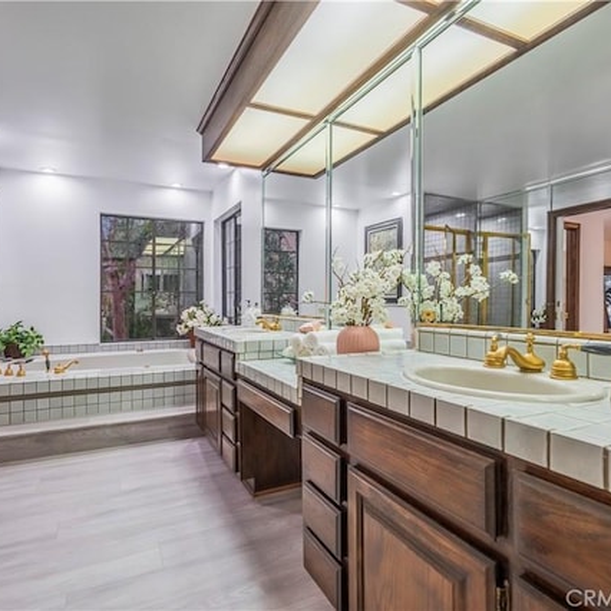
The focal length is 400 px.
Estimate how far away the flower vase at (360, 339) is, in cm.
172.4
